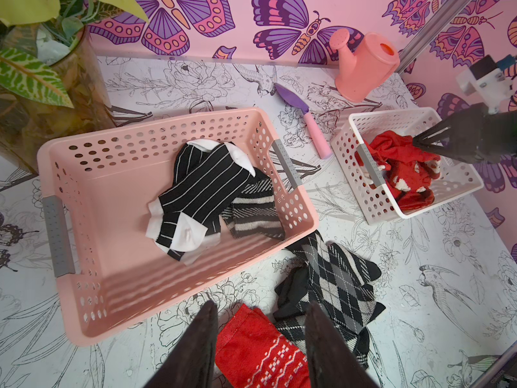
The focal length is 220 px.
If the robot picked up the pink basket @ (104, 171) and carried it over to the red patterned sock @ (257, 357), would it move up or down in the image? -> Down
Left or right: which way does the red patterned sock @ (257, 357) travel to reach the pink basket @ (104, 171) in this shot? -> Left
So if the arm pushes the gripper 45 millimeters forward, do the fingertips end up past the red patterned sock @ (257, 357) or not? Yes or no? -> No
